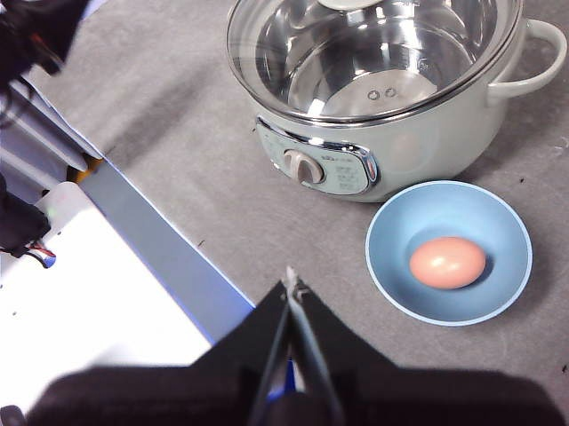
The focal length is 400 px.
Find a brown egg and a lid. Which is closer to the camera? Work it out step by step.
Brown egg: pixel (446, 261), depth ≈ 32.5 cm
Lid: pixel (373, 53), depth ≈ 44.0 cm
Comparison: 32.5 < 44.0
Answer: brown egg
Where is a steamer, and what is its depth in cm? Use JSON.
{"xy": [427, 133], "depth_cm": 30.2}
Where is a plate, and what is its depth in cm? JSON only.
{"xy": [449, 202], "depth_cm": 35.1}
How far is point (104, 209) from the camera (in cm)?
52.0
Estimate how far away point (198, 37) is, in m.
0.623
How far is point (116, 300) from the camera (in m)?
0.450
